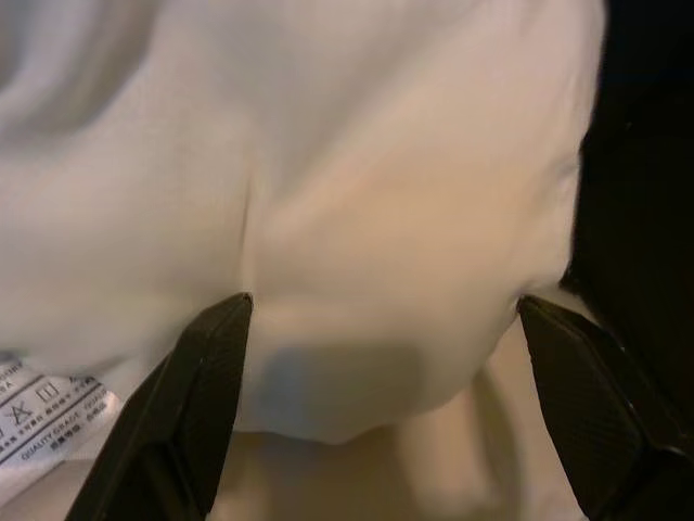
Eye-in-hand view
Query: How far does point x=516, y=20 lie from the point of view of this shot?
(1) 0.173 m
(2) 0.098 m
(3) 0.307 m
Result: 2
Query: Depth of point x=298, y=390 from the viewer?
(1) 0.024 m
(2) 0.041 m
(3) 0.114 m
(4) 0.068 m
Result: 3
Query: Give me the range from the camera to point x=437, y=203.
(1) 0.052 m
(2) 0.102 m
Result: 2
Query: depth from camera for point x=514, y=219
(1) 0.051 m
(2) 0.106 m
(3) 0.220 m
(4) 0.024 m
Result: 2
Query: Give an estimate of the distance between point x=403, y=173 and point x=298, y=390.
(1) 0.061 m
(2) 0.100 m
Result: 1
